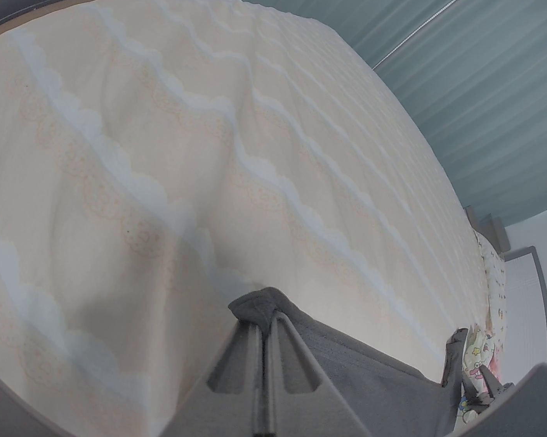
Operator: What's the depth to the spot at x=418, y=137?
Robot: 68.9 cm.
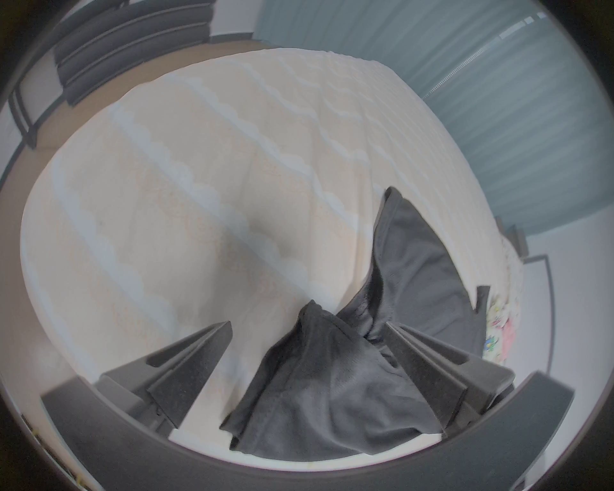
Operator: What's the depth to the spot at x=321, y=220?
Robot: 14.1 cm.
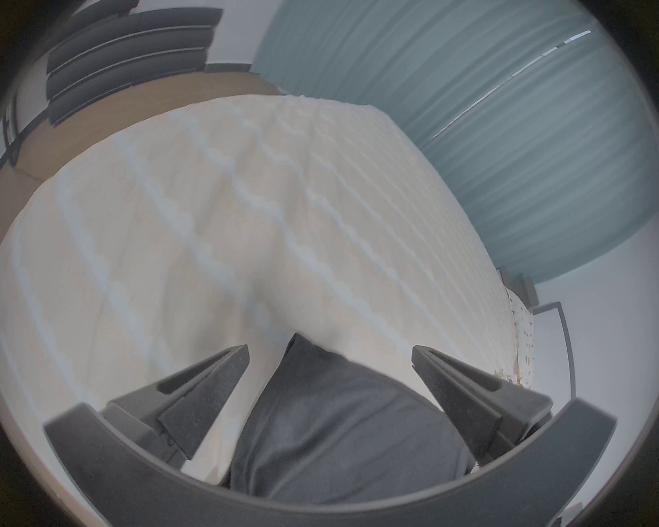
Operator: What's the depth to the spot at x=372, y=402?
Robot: 14.8 cm.
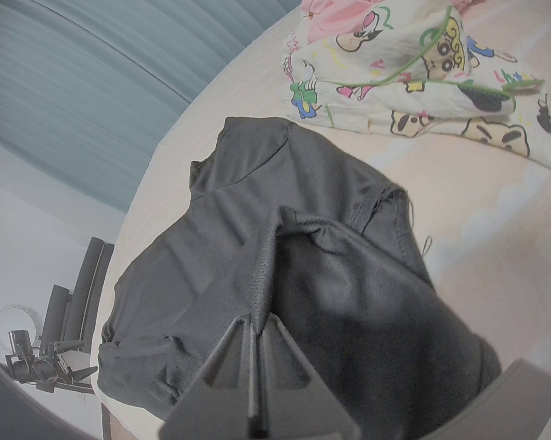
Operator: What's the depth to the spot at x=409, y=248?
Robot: 9.2 cm.
